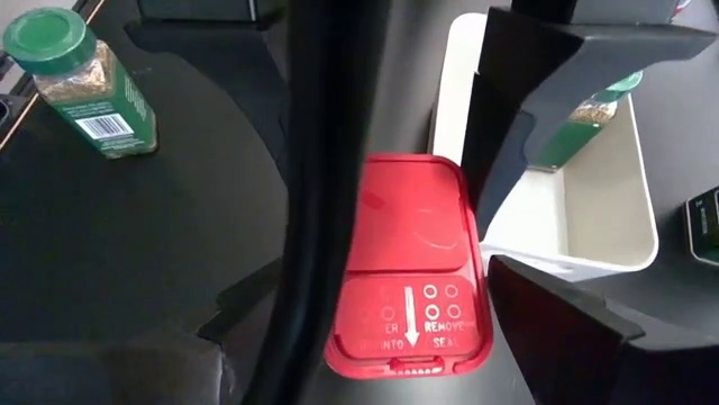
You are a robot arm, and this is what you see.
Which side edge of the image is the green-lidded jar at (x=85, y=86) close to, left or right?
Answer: Left.
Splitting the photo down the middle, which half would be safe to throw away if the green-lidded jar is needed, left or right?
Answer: Right.
